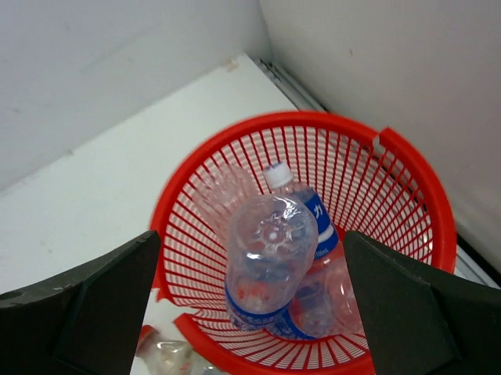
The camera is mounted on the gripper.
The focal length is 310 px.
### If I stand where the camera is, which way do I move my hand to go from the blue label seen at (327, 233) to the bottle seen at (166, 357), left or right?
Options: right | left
left

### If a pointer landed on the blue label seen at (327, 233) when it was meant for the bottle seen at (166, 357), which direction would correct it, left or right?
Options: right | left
left

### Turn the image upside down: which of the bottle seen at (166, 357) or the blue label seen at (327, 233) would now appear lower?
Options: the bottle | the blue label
the blue label

